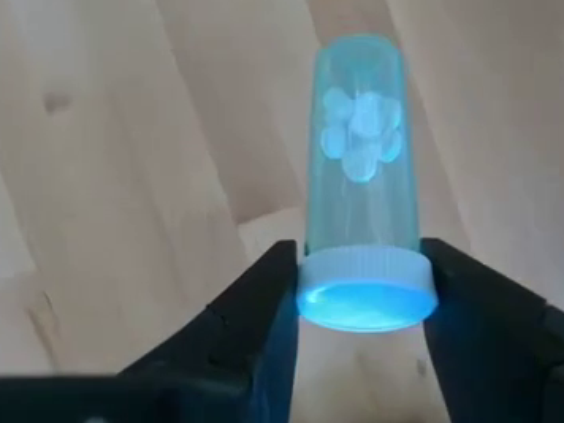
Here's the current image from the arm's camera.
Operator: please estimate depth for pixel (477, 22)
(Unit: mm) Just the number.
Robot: 311
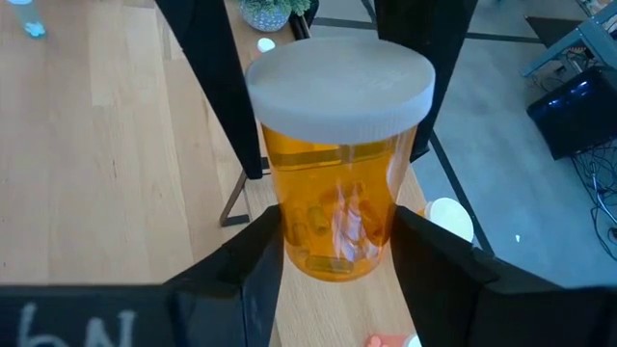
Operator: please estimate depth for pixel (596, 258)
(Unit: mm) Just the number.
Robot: 1914
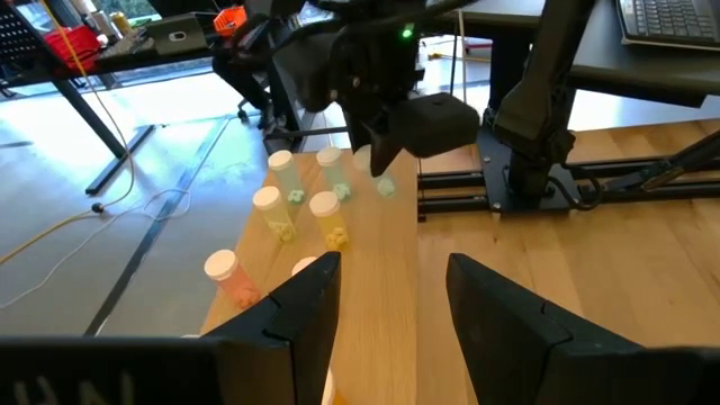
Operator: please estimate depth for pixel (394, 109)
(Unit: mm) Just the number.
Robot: 301
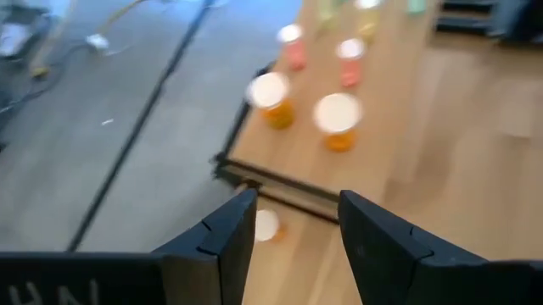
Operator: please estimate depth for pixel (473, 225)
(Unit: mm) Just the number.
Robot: 397
